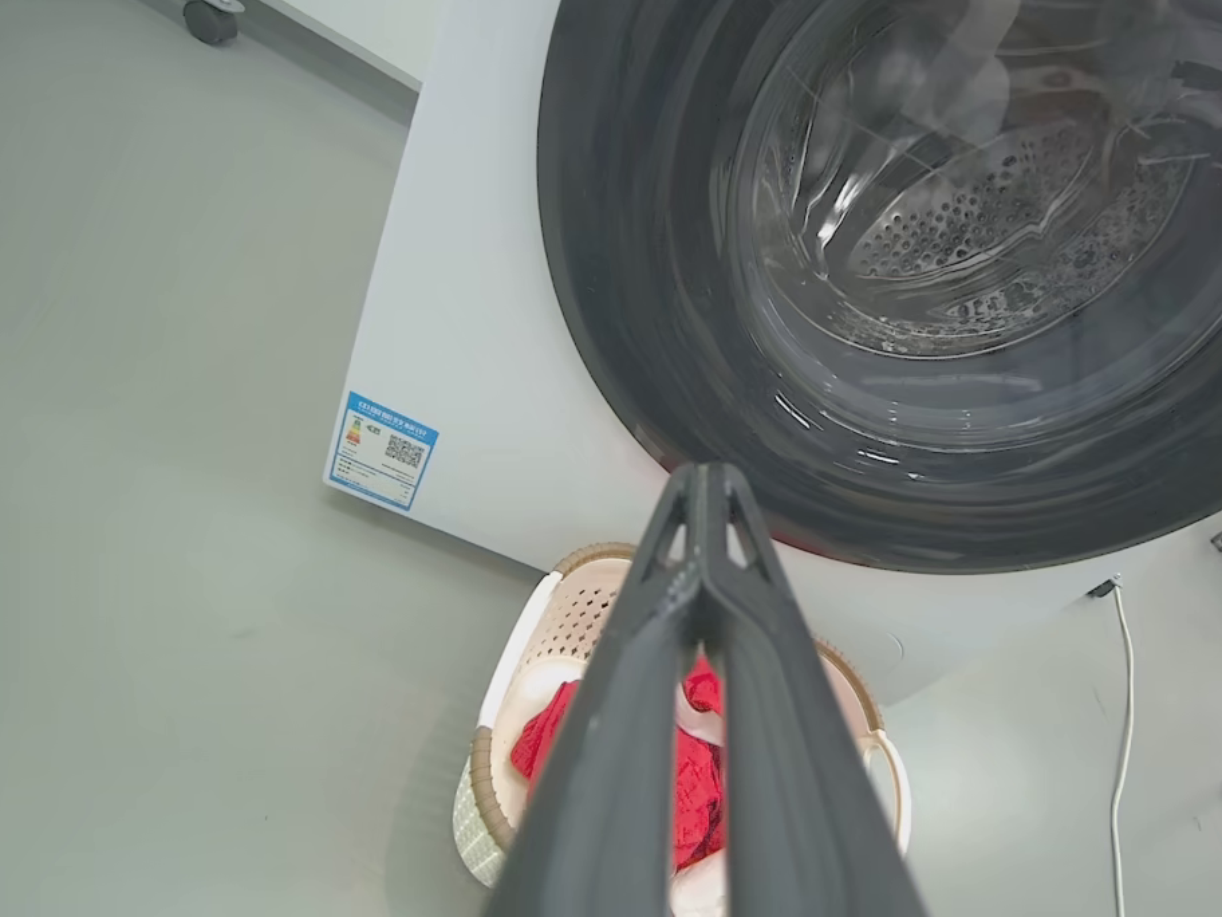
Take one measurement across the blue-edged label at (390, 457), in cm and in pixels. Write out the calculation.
Physical span ≈ 7.1 cm
Opposite edges: (340, 435), (423, 472)
Apparent span = √((423 - 340)² + (472 - 435)²) = 91 px
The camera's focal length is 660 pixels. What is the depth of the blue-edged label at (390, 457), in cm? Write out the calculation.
Depth = focal length × physical span / apparent span = 660 × 7.1 / 91 = 51.5 cm
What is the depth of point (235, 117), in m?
0.851
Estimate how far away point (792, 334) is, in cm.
42.2
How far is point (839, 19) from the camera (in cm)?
30.7
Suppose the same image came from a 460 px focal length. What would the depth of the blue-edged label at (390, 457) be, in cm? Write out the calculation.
Depth = focal length × physical span / apparent span = 460 × 7.1 / 91 = 35.9 cm
